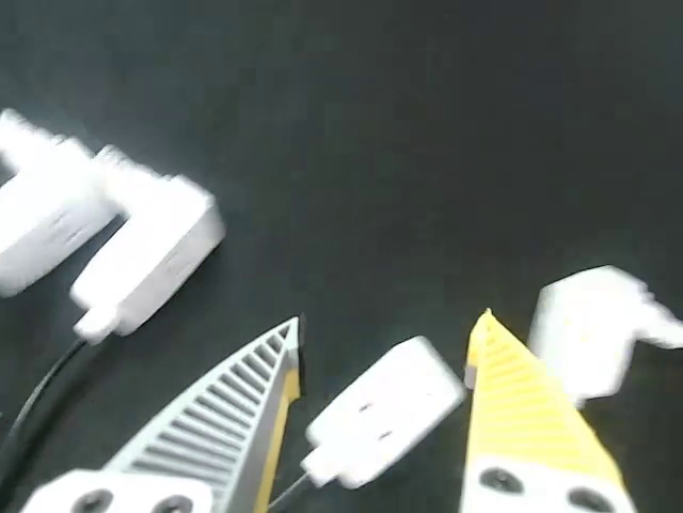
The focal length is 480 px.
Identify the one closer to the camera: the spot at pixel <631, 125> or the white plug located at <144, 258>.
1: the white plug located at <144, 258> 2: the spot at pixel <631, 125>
1
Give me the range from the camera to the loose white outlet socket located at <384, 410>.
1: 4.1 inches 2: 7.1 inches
2
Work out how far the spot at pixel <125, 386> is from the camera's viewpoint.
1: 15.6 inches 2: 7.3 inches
2
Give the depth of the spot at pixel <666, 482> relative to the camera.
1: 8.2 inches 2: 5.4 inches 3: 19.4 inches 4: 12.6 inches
1
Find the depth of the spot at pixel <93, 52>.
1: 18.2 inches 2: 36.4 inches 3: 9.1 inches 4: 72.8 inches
3
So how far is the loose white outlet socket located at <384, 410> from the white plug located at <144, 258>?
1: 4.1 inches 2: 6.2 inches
1
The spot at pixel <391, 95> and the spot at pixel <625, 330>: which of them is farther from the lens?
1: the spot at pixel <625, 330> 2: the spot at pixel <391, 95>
2
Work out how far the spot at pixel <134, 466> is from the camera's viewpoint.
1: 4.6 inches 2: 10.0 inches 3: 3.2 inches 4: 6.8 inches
3
